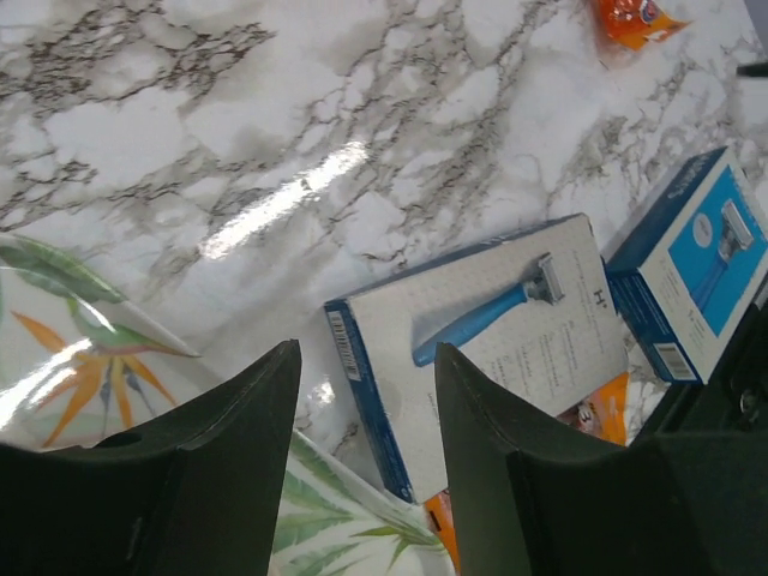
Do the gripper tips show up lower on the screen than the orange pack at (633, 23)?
Yes.

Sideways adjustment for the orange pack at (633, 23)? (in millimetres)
Approximately 212mm to the right.

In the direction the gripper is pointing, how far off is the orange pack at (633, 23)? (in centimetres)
34.1cm in the pointing direction.

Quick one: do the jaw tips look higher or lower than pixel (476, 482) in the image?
In the image, the jaw tips appear higher than pixel (476, 482).

